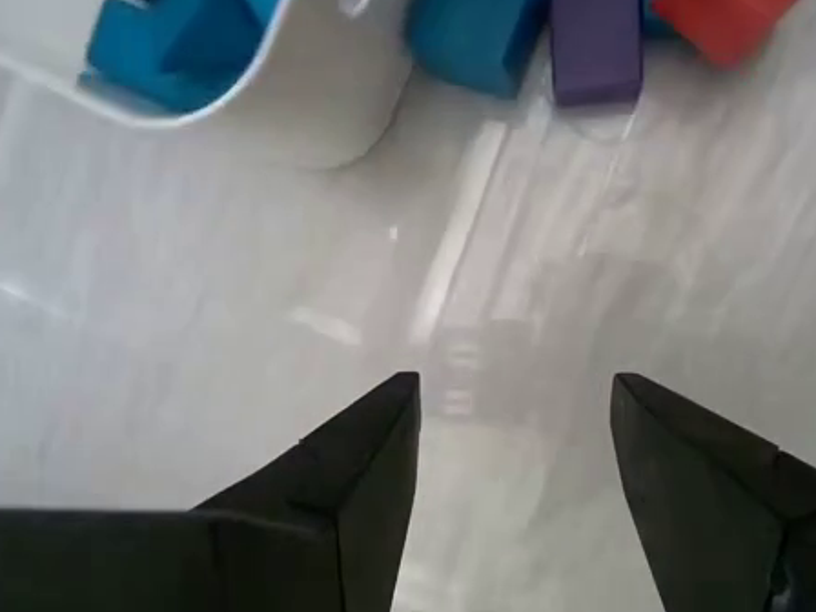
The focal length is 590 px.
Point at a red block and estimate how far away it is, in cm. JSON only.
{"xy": [722, 6], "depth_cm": 13.3}
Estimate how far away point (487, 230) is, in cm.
18.4
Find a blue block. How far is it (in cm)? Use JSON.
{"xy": [479, 13], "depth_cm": 15.4}
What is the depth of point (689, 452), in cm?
7.6
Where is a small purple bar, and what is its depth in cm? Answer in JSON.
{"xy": [596, 11], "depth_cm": 16.1}
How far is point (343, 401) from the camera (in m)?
0.20
